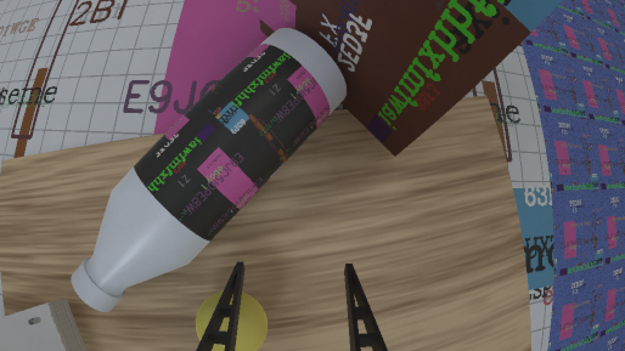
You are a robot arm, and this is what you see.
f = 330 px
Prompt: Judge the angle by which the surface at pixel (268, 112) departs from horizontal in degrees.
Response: 23

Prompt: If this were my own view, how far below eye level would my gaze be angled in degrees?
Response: 78

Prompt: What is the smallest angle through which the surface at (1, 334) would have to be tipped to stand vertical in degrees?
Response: 90

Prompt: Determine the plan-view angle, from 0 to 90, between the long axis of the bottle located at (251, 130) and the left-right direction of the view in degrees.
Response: 49

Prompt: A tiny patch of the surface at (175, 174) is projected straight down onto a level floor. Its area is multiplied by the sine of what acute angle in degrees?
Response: 88

